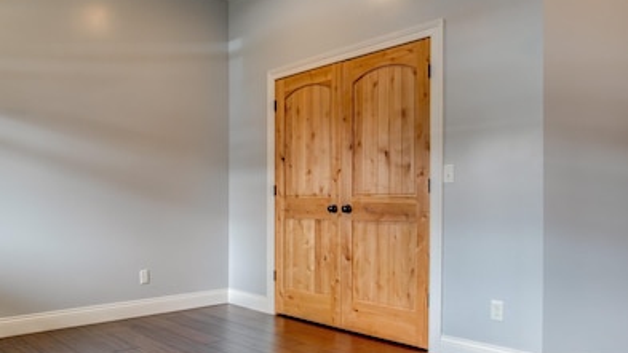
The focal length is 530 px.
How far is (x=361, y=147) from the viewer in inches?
157

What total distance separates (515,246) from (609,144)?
0.73m

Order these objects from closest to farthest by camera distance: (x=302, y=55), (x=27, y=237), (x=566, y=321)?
(x=566, y=321)
(x=27, y=237)
(x=302, y=55)

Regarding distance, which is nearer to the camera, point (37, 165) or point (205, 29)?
point (37, 165)

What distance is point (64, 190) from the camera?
3.90 meters

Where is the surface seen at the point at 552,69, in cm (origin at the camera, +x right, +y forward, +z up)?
(129, 315, 58)

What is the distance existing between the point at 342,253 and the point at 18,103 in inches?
105

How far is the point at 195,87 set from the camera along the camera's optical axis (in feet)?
15.9

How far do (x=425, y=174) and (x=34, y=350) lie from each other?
2.84 meters

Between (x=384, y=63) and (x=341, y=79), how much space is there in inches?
16.0

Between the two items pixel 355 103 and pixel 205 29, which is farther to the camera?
pixel 205 29

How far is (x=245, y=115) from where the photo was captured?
16.2 feet

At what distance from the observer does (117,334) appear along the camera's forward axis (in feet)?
12.1

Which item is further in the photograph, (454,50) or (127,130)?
(127,130)

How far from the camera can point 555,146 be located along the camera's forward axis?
313 centimetres

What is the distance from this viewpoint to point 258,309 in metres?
4.68

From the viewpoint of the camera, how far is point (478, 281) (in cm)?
335

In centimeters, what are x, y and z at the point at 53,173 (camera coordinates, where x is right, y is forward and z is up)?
(-200, 384, 3)

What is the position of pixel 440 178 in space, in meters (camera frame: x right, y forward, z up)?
(0.79, 3.52, -0.02)

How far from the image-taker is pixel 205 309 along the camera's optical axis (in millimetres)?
4665

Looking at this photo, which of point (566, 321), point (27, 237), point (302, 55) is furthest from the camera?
point (302, 55)

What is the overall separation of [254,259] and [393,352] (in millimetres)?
1709

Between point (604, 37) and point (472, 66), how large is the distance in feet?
2.19
